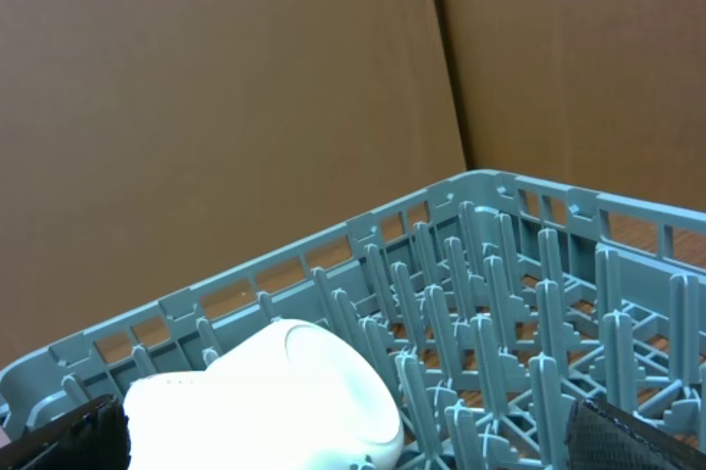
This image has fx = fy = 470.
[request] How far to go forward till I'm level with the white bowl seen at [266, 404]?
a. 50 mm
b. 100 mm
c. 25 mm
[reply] b.
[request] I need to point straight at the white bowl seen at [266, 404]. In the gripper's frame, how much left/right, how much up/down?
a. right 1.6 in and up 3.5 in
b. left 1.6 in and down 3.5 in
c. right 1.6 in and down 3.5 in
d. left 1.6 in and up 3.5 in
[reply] b.
